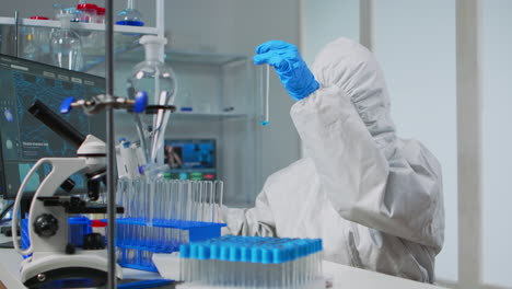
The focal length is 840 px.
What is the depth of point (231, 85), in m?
4.698
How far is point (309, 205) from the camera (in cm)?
221.5
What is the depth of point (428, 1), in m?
3.846
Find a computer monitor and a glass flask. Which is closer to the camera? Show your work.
Computer monitor: pixel (190, 159), depth ≈ 444.0 cm
Glass flask: pixel (156, 95), depth ≈ 154.4 cm
Depths: 154.4 < 444.0
Closer to the camera: glass flask
